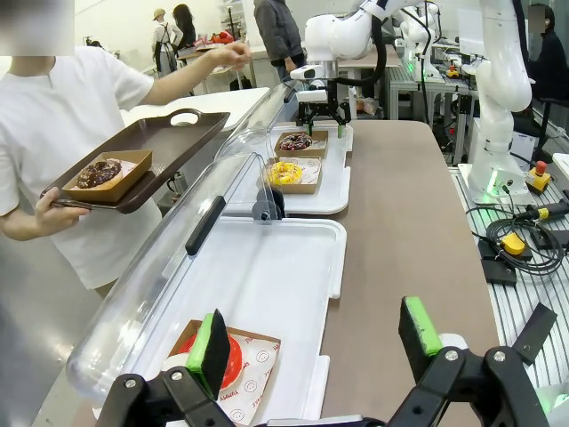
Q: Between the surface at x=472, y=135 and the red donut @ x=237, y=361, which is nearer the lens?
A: red donut @ x=237, y=361
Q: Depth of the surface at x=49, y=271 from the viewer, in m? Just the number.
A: 1.987
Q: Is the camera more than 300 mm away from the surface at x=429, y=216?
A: Yes.
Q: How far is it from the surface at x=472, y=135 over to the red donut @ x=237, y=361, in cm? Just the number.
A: 237.7
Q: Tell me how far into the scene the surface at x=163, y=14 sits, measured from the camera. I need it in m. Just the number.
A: 3.555
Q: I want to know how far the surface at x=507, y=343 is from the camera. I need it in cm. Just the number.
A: 49.6
